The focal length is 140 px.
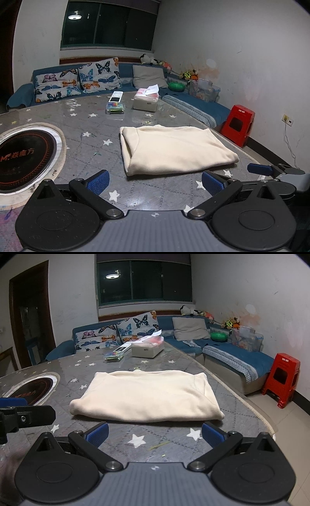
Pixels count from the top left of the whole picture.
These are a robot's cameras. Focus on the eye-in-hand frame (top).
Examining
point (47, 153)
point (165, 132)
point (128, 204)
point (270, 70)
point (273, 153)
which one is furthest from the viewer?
point (273, 153)

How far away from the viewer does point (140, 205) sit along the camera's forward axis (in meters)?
0.209

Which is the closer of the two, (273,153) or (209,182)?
(209,182)

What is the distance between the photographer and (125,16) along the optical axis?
2178 mm

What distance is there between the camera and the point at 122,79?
208.4 cm

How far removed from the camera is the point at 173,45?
2.471 metres

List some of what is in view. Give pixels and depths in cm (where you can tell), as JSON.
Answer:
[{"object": "grey star-patterned table", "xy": [93, 147], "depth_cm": 30.6}, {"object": "blue sofa", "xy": [194, 104], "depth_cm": 173.9}, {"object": "tissue box", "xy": [146, 99], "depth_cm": 51.1}, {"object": "remote", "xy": [115, 96], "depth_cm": 58.9}, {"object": "round black induction hob", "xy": [25, 157]}, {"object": "red stool", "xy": [239, 125], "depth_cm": 156.2}]

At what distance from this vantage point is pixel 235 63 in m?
1.666

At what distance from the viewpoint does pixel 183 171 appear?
0.277 metres

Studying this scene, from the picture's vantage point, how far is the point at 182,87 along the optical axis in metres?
2.187

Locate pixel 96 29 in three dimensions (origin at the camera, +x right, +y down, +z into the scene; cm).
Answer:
(-114.9, -205.9, 204.4)

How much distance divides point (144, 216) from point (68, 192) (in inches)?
2.41

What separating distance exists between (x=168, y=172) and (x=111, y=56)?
2.682m

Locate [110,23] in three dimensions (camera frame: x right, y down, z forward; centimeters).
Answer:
(-92.1, -226.2, 211.2)

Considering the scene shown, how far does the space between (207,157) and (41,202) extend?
30.7 centimetres

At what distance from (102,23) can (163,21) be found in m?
1.325

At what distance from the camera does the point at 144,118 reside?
1.550ft

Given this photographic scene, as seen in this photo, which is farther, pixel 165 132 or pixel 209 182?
pixel 165 132
